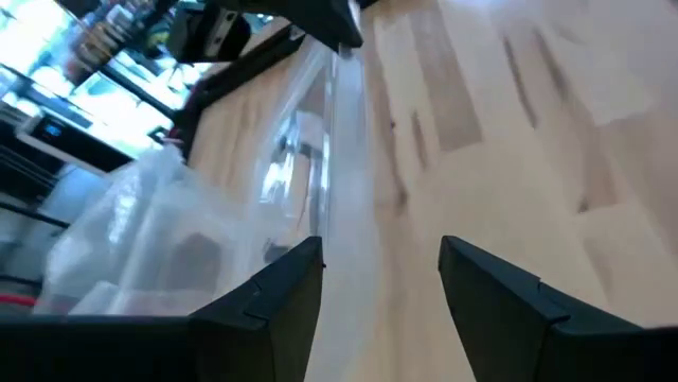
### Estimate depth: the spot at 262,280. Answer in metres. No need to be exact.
0.07

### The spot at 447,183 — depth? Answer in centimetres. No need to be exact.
35

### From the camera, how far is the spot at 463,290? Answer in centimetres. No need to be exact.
9

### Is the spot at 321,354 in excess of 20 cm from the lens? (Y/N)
Y

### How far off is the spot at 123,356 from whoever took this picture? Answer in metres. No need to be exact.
0.04

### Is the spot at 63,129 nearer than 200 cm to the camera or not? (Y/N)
Y

